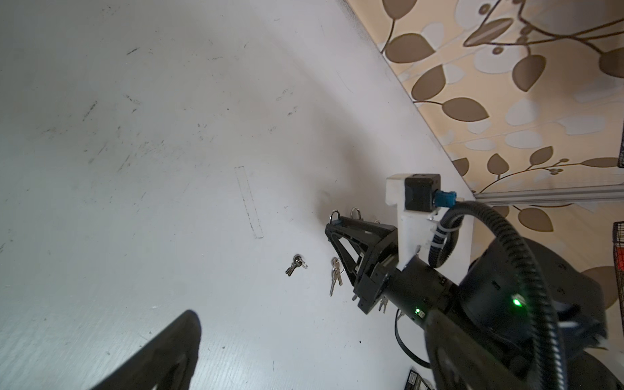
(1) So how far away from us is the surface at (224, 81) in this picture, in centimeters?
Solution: 27.8 cm
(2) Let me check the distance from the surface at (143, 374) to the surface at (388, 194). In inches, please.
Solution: 8.4 in
